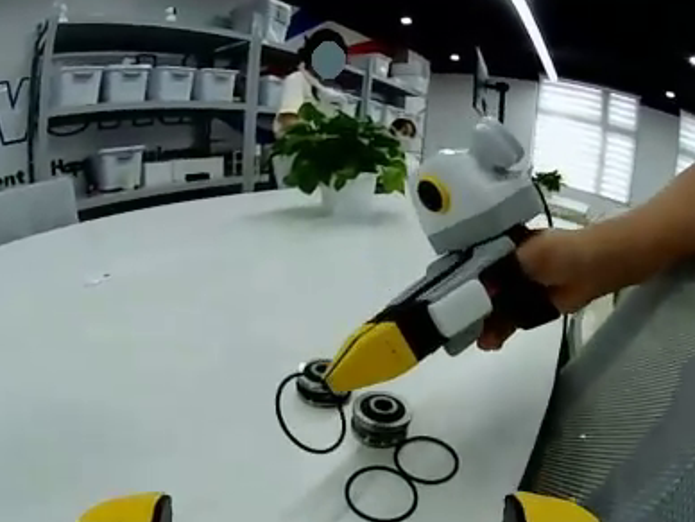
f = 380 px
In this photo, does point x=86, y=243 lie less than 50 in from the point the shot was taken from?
yes
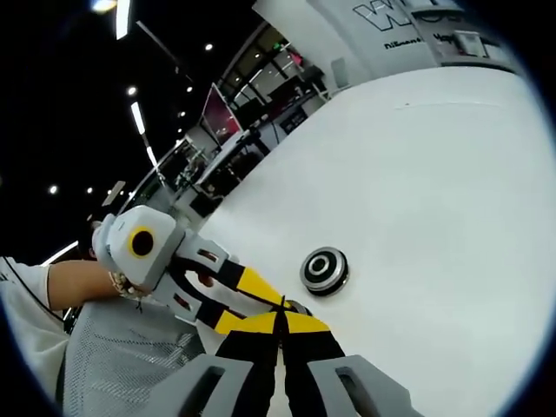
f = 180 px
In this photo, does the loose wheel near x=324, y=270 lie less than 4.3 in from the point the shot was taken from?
no
